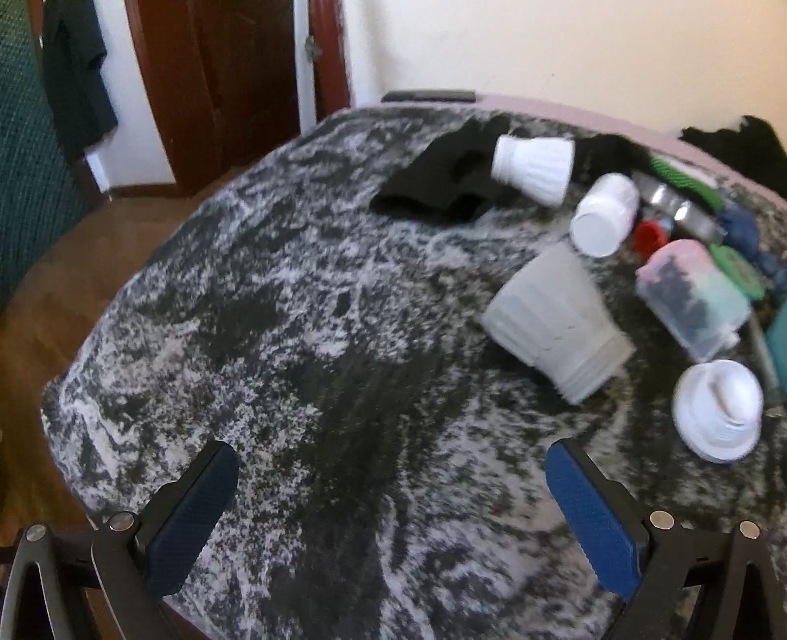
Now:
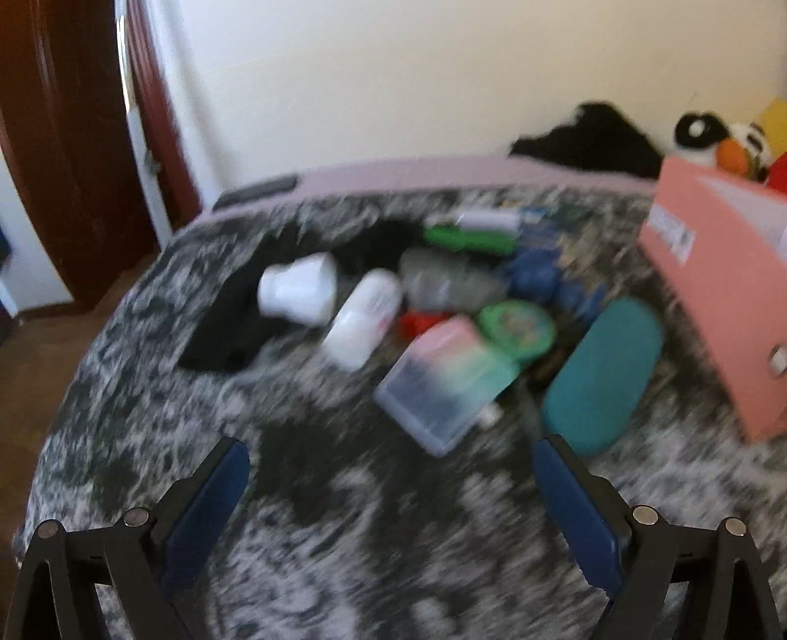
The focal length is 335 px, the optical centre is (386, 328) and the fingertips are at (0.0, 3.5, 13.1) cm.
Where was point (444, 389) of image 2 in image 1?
[700, 297]
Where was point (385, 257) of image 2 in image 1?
[616, 168]
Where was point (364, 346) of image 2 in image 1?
[617, 233]
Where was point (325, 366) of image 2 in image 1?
[564, 245]
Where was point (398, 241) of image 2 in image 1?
[624, 159]
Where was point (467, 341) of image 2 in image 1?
[709, 263]
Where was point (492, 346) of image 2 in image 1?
[726, 277]
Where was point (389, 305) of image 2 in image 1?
[634, 206]
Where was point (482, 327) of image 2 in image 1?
[714, 258]
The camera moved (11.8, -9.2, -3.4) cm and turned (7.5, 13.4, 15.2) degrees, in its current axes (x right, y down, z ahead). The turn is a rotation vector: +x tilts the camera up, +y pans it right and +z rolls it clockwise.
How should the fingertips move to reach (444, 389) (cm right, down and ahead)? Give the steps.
Match in image 1: (700, 297)
Lens distortion: too large to triangulate
Estimated depth ≈ 23.5 cm
Right of the camera ≈ 4.2 cm
Down from the camera ≈ 4.4 cm
Offset = (right, down, depth) − fingertips = (4.2, 4.4, 23.5) − (0.0, 3.5, 13.1) = (4.2, 0.9, 10.4) cm
If I closed now, would that point be between the fingertips? no
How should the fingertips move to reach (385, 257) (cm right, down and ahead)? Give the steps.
Match in image 1: (616, 168)
Lens distortion: too large to triangulate
Estimated depth ≈ 34.1 cm
Right of the camera ≈ -0.1 cm
Down from the camera ≈ -7.4 cm
Offset = (right, down, depth) − fingertips = (-0.1, -7.4, 34.1) − (0.0, 3.5, 13.1) = (-0.1, -10.9, 21.0) cm
If I closed now, would that point be between the fingertips? no
